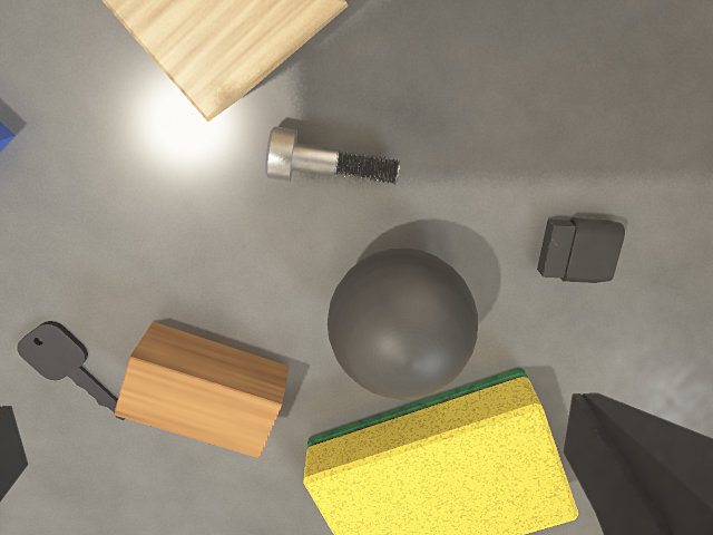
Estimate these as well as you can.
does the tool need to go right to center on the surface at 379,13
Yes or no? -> yes
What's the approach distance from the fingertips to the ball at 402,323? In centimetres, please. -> Still 8.5 centimetres.
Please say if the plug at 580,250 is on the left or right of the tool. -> It's right for the plug at 580,250.
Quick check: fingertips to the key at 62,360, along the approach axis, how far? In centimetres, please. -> Around 13.9 centimetres forward.
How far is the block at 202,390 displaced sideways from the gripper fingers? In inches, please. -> Looks like 1.9 inches left.
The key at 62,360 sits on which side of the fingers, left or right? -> Left, I think.
